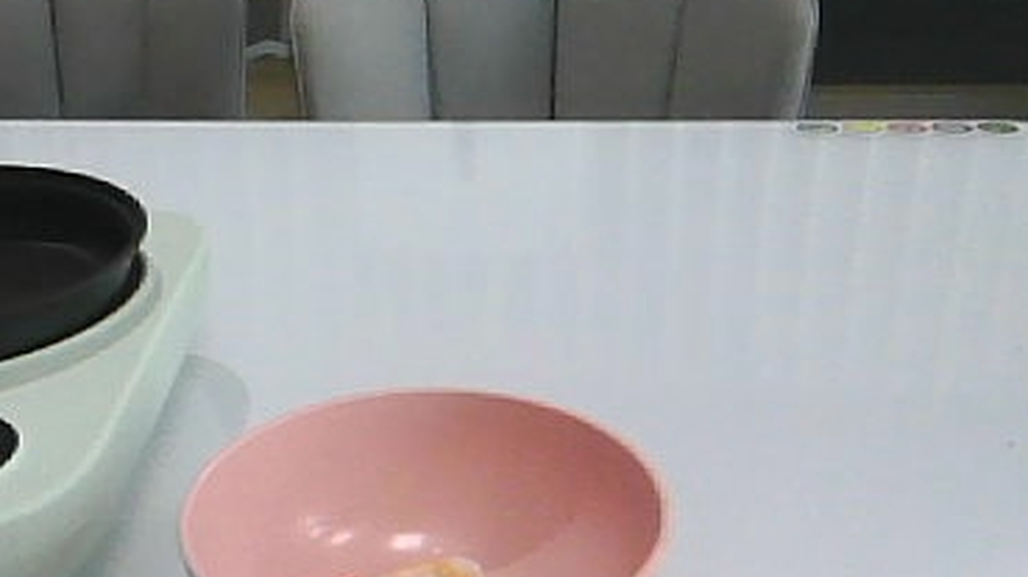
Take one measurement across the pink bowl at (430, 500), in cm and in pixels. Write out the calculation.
Real span ≈ 13.0 cm
Edge pixels: (189, 560), (640, 458)
Span in pixels = √((640 - 189)² + (560 - 458)²) = 462 px
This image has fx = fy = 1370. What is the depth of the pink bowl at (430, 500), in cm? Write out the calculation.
Depth = focal length · real span / span in pixels = 1370 · 13.0 / 462 = 38.5 cm
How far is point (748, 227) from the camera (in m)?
0.723
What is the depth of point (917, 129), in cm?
86.6
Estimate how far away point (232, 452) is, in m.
0.393
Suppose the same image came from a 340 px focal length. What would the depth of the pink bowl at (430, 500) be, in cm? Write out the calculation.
Depth = focal length · real span / span in pixels = 340 · 13.0 / 462 = 9.6 cm
